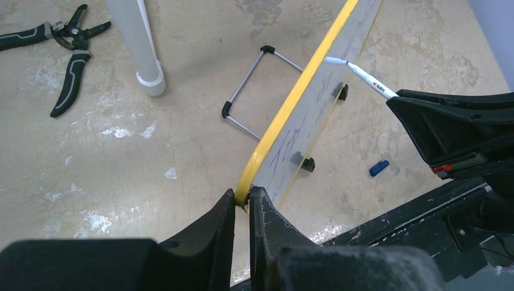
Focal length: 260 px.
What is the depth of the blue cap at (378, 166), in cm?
47.5
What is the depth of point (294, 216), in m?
0.41
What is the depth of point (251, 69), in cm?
43.8
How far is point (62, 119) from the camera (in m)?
0.35
